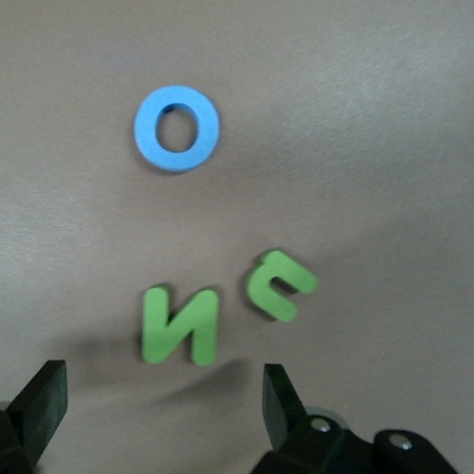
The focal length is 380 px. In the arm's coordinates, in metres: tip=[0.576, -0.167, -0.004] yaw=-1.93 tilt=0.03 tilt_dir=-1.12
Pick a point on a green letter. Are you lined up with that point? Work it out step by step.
Green letter: at (162, 335)
Spot straight below the gripper: (165, 383)
Gap right in the image ~ -0.001 m
Gap up in the image ~ 0.024 m
Image right, in the arm's axes = (cos(yaw), sin(yaw)) = (cos(-1.93), sin(-1.93)) = (-0.352, -0.936)
Image up, in the arm's axes = (-sin(yaw), cos(yaw)) = (0.936, -0.352)
Move = gap right * image right + gap up * image up = -0.001 * (-0.352, -0.936) + 0.024 * (0.936, -0.352) = (0.023, -0.008) m
New position = tip + move = (0.576, -0.167) + (0.023, -0.008) = (0.599, -0.175) m
Distance to move = sqrt(0.023**2 + (-0.008)**2) = 0.024 m
Lined up (within 0.02 m)? 0.024 >= 0.02, so no
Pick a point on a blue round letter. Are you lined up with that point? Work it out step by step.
Blue round letter: at (169, 98)
Spot straight below the gripper: (165, 383)
Gap right in the image ~ 0.005 m
Gap up in the image ~ 0.118 m
Image right, in the arm's axes = (cos(yaw), sin(yaw)) = (cos(-1.93), sin(-1.93)) = (-0.352, -0.936)
Image up, in the arm's axes = (-sin(yaw), cos(yaw)) = (0.936, -0.352)
Move = gap right * image right + gap up * image up = 0.005 * (-0.352, -0.936) + 0.118 * (0.936, -0.352) = (0.109, -0.046) m
New position = tip + move = (0.576, -0.167) + (0.109, -0.046) = (0.685, -0.213) m
Distance to move = sqrt(0.109**2 + (-0.046)**2) = 0.118 m
Lined up (within 0.02 m)? 0.118 >= 0.02, so no
